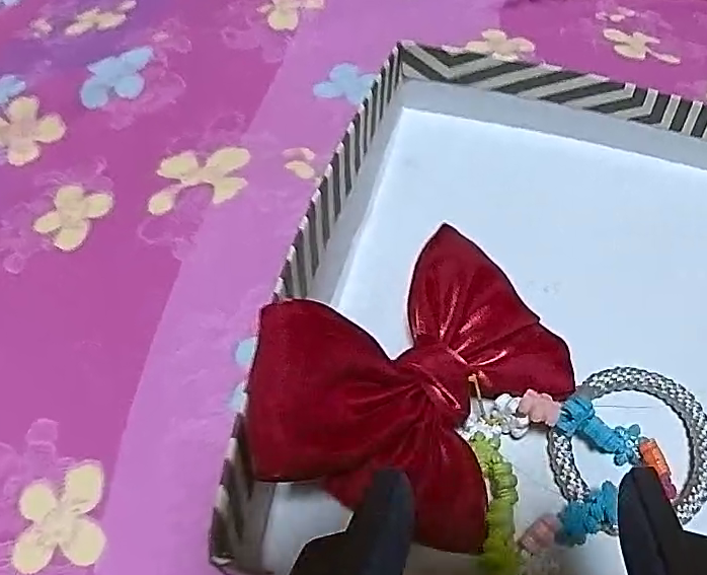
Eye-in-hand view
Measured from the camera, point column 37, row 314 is 22.2 centimetres away.
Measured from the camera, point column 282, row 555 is 16.2 centimetres away.
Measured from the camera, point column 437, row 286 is 19.4 centimetres away.
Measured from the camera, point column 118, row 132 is 28.5 centimetres away.
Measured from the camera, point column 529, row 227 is 23.8 centimetres away.
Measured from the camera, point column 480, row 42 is 33.8 centimetres away.
